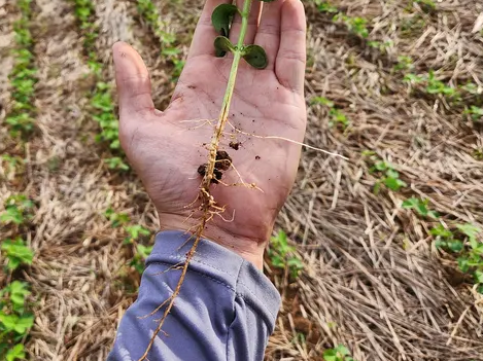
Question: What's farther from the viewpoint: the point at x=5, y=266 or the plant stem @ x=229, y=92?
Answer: the point at x=5, y=266

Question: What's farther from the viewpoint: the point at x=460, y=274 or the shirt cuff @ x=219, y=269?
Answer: the point at x=460, y=274

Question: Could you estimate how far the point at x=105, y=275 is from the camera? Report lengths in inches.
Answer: 24.9 in

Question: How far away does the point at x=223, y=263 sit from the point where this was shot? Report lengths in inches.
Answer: 15.6 in

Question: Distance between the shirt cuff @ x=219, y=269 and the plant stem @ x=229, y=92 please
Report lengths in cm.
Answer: 14.1 cm

